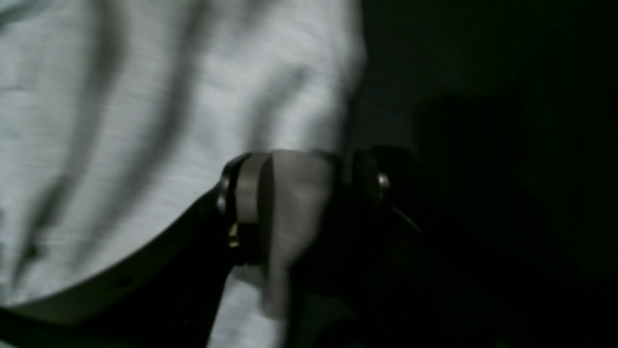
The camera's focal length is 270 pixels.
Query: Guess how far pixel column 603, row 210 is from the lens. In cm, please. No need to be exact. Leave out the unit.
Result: 11
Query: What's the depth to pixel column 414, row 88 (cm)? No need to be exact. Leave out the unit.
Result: 13
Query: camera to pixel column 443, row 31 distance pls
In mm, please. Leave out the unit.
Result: 126
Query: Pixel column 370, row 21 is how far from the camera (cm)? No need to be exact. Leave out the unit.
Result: 14
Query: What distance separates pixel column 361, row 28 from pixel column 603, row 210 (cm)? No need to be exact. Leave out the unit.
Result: 13
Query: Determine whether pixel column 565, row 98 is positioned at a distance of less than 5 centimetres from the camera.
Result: No
